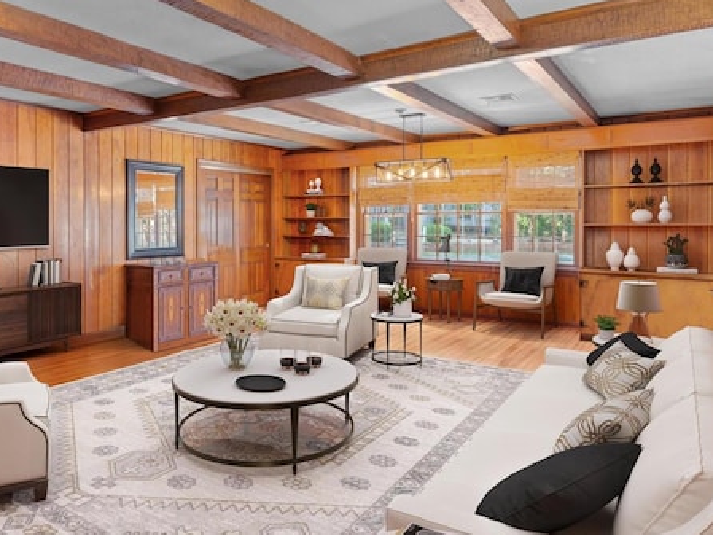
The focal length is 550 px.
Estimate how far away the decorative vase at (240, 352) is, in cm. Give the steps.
Edge pixels: (219, 349), (257, 349)
Physical span ≈ 24.9 cm
Apparent span = 257 − 219 = 38 px
Distance = focal length × physical span / apparent span = 550 × 24.9 / 38 = 360.4 cm
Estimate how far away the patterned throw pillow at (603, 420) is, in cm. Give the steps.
Edge pixels: (556, 439), (650, 414)
Physical span ≈ 35.2 cm
Apparent span = √((650 − 556)² + (439 − 414)²) = 97 px
Distance = focal length × physical span / apparent span = 550 × 35.2 / 97 = 199.6 cm
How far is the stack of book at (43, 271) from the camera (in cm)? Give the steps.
Edge pixels: (29, 272), (61, 272)
Physical span ≈ 32.2 cm
Apparent span = 61 − 29 = 32 px
Distance = focal length × physical span / apparent span = 550 × 32.2 / 32 = 553.4 cm
